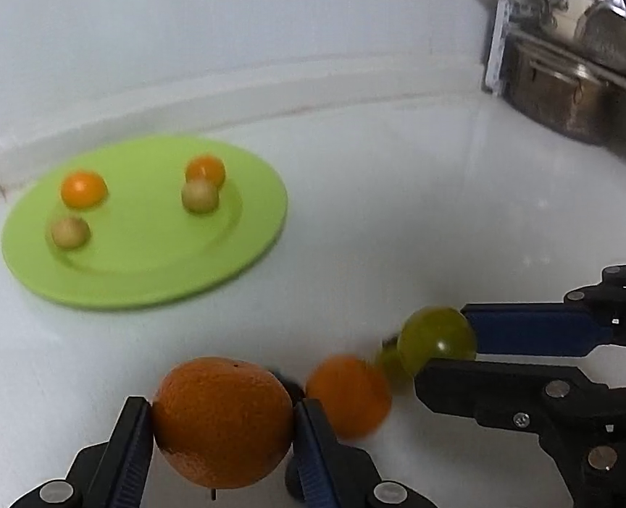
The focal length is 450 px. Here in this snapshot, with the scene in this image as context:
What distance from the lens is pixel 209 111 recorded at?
0.444 metres

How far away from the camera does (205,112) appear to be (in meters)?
0.442

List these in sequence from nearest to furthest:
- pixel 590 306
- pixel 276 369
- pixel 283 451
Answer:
pixel 283 451
pixel 590 306
pixel 276 369

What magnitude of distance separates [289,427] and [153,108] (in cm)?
38.7

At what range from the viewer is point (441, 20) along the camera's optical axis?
1.862 feet

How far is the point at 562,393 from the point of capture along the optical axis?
0.099 meters

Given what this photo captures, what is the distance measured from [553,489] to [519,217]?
0.253m

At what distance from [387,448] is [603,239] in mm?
326

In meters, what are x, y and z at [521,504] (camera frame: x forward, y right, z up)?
(0.179, 0.111, -0.118)

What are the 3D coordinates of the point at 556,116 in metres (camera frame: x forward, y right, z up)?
(0.571, 0.370, 0.207)

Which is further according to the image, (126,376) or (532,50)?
(532,50)

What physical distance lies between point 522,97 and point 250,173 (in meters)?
0.492

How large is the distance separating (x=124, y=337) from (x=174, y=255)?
0.240 feet

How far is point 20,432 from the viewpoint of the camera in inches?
7.02

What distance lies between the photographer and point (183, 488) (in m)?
0.174

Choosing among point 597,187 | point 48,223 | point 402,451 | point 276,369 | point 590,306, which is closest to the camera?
point 590,306

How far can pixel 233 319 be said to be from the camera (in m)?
0.255

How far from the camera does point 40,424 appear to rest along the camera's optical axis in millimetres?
185

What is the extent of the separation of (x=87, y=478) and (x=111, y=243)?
0.810 feet

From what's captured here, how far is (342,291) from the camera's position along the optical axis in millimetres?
282

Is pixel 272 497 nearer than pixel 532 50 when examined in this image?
Yes

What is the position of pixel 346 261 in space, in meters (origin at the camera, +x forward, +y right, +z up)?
(0.306, 0.023, -0.005)
